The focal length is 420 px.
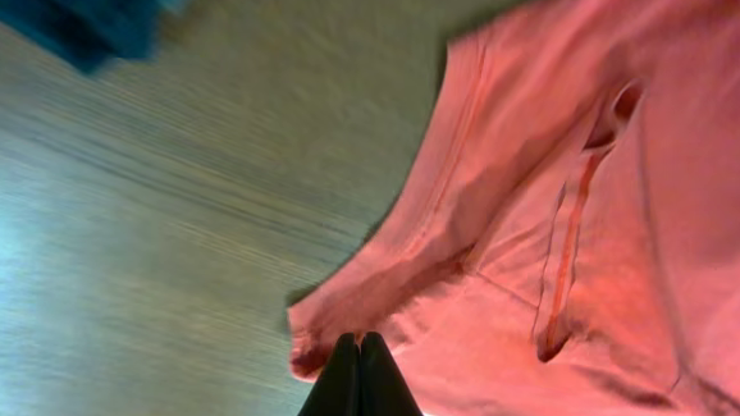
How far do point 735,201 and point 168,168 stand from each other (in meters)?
0.365

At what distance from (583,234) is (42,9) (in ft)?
1.039

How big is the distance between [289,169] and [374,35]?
86 millimetres

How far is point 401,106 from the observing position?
9.16 inches

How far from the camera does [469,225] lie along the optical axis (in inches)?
10.29

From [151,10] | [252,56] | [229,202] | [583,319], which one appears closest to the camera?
[151,10]

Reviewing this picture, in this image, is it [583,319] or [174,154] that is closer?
[174,154]

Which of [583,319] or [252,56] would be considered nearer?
[252,56]

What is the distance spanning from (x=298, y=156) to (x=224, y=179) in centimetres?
4.4

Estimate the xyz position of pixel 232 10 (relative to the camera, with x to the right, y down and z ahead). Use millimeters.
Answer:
(-69, -99, 206)

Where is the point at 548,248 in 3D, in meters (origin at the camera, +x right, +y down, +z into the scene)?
(0.118, 0.027, 0.275)

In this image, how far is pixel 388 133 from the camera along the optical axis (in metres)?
0.237

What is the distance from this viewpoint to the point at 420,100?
233 millimetres

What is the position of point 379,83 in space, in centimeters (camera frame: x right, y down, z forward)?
(0.5, -6.8, 22.7)

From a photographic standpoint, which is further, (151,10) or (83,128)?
(83,128)

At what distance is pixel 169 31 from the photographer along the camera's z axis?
0.205 meters

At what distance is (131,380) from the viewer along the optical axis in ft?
0.879

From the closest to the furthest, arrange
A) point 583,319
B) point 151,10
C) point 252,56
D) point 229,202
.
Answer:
point 151,10 < point 252,56 < point 229,202 < point 583,319

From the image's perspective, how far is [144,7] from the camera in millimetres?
174

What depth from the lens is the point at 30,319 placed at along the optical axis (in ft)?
0.803

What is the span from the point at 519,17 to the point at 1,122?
0.907 feet

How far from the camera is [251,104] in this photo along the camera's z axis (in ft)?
0.726

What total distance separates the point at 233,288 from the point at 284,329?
0.143ft
